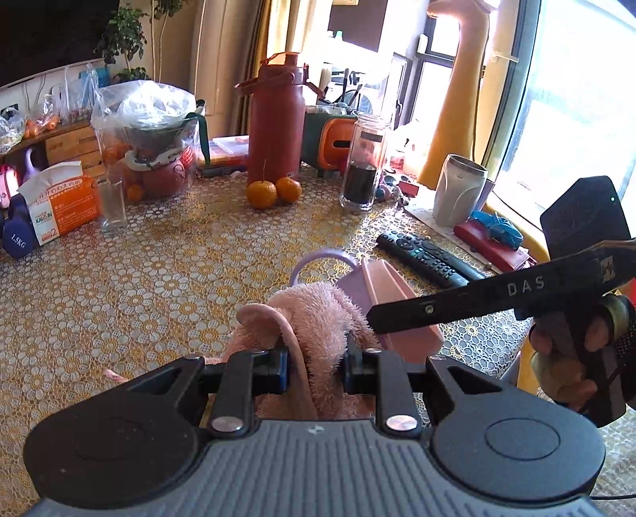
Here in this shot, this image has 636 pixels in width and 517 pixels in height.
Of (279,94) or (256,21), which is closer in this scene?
(279,94)

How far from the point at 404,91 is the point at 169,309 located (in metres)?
2.84

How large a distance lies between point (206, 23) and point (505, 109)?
5.132ft

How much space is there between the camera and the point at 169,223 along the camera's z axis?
42.3 centimetres

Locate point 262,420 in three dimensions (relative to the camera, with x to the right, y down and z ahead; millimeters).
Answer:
(-12, 36, 62)

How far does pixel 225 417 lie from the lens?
0.06 m

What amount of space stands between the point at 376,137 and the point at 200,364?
46.0cm

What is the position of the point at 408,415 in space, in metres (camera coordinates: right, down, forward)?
(0.022, 0.035, 0.061)

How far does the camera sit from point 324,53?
149.3 cm

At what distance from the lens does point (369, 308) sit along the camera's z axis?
184mm

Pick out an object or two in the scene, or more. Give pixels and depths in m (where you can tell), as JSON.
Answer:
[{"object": "dark-filled jar", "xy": [364, 163], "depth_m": 0.493}, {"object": "fluffy pink cloth", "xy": [314, 314], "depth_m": 0.129}, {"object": "bagged bowl", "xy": [149, 131], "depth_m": 0.392}, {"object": "tabletop", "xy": [167, 278], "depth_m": 0.328}, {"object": "red flask", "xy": [276, 123], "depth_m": 0.473}, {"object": "blue dumbbell", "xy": [18, 235]}]

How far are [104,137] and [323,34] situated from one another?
1.59 m

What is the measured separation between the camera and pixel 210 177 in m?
0.58

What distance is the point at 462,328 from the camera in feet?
1.10

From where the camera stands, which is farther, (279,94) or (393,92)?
(393,92)

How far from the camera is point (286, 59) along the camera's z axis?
43.1cm

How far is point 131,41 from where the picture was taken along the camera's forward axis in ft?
3.29

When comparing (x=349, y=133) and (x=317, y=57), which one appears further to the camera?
(x=317, y=57)
